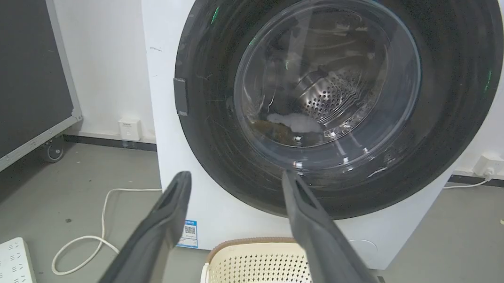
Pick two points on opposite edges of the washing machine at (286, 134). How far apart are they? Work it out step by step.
Physical size ≈ 55.7 cm
Edges: (156, 134), (475, 134)
Size in the image = 475 - 156 = 319 px
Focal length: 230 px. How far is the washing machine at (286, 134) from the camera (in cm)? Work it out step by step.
Distance = focal length × physical size / size in the image = 230 × 55.7 / 319 = 40.2 cm
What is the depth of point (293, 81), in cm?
42.6
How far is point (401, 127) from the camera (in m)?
0.392
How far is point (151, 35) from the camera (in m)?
0.371
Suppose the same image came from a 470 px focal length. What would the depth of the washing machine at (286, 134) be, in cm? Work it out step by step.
Distance = focal length × physical size / size in the image = 470 × 55.7 / 319 = 82.1 cm
